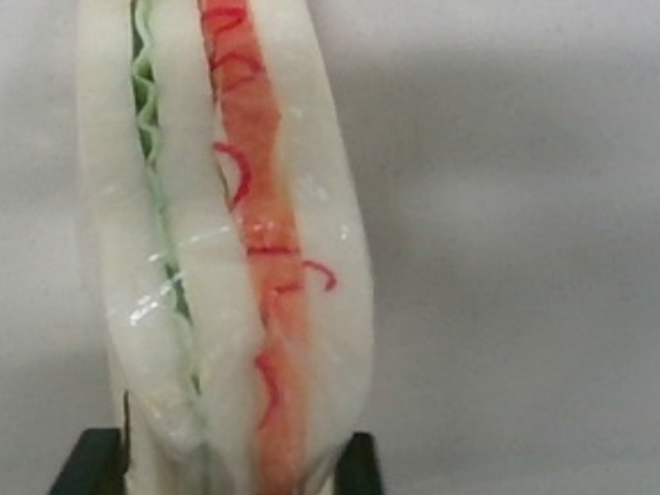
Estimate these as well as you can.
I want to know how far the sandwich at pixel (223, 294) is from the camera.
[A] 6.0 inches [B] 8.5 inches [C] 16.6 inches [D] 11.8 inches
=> [A] 6.0 inches
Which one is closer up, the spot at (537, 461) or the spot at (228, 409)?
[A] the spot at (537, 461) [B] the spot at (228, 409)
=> [B] the spot at (228, 409)
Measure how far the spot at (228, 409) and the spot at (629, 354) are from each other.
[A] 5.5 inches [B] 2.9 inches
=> [A] 5.5 inches
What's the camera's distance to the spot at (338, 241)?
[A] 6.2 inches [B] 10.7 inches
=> [A] 6.2 inches
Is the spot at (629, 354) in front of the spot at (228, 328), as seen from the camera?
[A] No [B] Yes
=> [A] No
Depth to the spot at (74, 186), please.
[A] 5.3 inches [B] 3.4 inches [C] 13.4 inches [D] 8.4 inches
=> [D] 8.4 inches
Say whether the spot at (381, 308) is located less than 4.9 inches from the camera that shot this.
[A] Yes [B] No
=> [B] No
